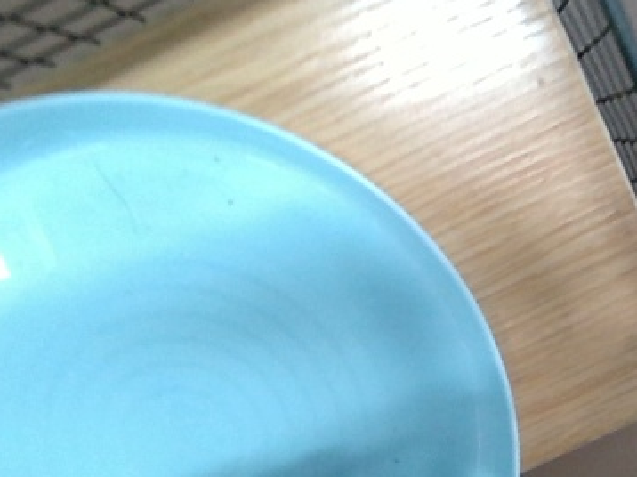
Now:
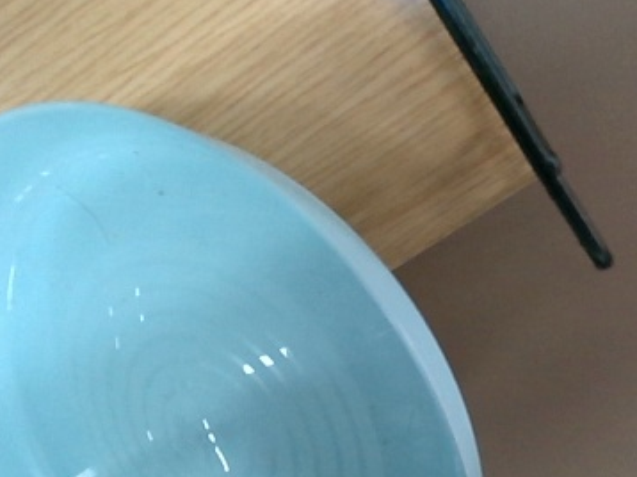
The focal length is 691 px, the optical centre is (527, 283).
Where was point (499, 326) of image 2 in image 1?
out of view
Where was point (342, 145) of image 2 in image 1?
[495, 323]
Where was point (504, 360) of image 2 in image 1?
out of view
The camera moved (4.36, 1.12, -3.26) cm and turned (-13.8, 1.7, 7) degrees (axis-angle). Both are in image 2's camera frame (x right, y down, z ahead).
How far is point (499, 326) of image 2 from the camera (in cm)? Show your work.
Same point in image 1: out of view, so can't triangulate
Depth: about 43.8 cm
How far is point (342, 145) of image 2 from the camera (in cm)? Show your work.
Same point in image 1: (495, 323)
Lens distortion: small
Without the rotation = (495, 323) rotated by (13.8, -1.7, -7) degrees = (469, 160)
Shift in x = 469 - 342 = 127 px
Pixels from centre = 469 - 527 = -58 px
Depth = (focal length * move right - pixels from centre * move ahead) / shift = (691 * 4.36 - (-58) * (-3.26)) / 127 = (3012.76 - 189.08) / 127 = 2823.68 / 127 = 22.2 cm
